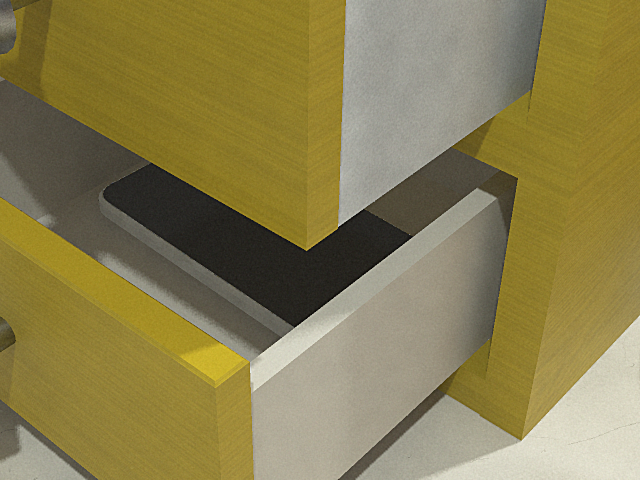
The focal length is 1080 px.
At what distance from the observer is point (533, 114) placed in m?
0.31

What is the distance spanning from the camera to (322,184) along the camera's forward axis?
0.26m

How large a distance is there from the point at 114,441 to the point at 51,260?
60 mm

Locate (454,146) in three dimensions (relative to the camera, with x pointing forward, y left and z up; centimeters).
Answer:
(33.6, -4.2, 2.9)

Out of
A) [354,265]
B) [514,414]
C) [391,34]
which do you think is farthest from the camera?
[354,265]

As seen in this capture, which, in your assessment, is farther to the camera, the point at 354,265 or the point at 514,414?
the point at 354,265

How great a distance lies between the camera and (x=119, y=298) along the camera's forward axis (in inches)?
11.14

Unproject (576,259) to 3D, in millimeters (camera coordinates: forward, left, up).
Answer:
(343, -82, -6)

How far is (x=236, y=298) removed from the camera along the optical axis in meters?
0.40

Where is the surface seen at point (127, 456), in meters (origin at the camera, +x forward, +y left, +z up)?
(0.316, 0.057, -0.064)

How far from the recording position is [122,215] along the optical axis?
43.3 centimetres

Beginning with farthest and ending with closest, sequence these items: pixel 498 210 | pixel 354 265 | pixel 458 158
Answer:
pixel 458 158
pixel 354 265
pixel 498 210

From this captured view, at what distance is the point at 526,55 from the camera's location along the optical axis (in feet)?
1.04

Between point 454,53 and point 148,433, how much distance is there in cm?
13.3

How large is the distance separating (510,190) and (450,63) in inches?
3.11

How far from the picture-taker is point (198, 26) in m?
0.25

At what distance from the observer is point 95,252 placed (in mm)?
426

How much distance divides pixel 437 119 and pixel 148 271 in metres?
0.17

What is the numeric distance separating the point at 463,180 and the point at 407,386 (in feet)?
0.42

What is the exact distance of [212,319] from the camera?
398 millimetres

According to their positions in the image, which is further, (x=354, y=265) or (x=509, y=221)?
(x=354, y=265)

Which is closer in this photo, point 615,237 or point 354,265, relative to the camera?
point 615,237

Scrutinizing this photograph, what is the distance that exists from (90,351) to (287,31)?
0.12m
